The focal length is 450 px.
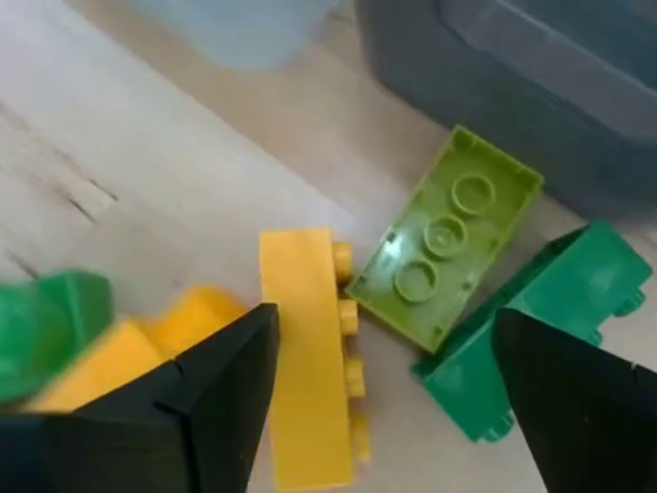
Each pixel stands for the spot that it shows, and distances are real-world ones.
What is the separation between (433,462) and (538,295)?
61 millimetres

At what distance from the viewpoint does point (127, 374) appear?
0.111 metres

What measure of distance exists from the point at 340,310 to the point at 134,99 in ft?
0.347

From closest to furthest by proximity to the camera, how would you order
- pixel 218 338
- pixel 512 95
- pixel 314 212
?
pixel 218 338 → pixel 512 95 → pixel 314 212

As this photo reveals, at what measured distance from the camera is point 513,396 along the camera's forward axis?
0.309 feet

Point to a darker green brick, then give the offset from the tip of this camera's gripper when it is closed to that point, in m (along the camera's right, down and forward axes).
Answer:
(555, 296), offset (0.041, -0.007, 0.000)

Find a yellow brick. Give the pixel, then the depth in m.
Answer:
[307,359], 0.108 m

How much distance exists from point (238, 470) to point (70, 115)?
136 millimetres

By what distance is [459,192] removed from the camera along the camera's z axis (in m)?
0.134

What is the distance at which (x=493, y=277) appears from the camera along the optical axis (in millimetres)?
139

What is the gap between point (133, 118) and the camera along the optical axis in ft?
0.511

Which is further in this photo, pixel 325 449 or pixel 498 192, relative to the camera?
pixel 498 192

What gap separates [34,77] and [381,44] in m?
0.122

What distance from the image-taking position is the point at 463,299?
12.7cm

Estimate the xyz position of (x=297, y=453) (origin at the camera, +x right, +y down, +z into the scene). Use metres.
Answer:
(-0.007, 0.049, 0.105)

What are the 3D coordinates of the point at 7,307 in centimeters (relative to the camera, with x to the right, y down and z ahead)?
(-7.8, 1.5, 11.1)

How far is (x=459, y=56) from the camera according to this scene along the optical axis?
4.60 inches

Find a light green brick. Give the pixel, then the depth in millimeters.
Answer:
[452,236], 132 millimeters

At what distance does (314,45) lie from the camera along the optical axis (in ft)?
0.512

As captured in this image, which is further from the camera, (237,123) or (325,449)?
(237,123)
